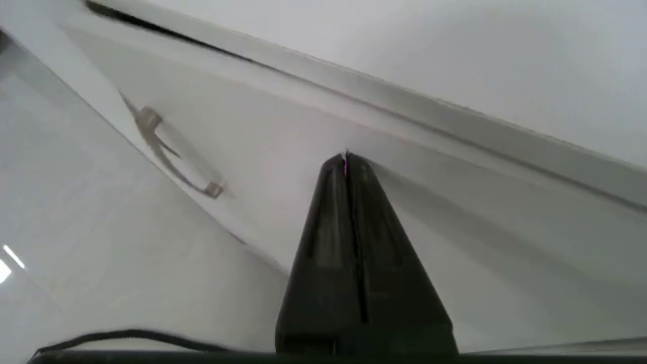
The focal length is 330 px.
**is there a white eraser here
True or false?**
false

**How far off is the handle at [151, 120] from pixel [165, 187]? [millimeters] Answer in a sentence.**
They're about 850 mm apart.

